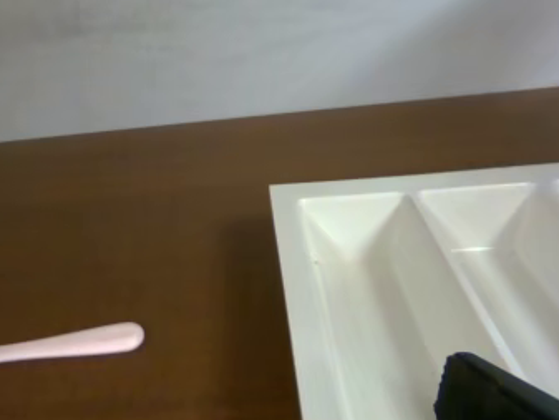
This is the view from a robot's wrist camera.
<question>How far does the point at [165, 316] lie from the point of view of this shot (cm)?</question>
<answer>34.1 cm or so.</answer>
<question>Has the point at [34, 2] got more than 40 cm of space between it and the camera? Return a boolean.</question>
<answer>true</answer>
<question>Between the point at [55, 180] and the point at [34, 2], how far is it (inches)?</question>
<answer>That's roughly 7.3 in.</answer>
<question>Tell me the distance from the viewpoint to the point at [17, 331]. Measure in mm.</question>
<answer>Looks like 328 mm.</answer>
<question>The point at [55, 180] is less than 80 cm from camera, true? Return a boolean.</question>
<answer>true</answer>
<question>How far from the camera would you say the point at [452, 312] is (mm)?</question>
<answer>Maybe 304 mm.</answer>
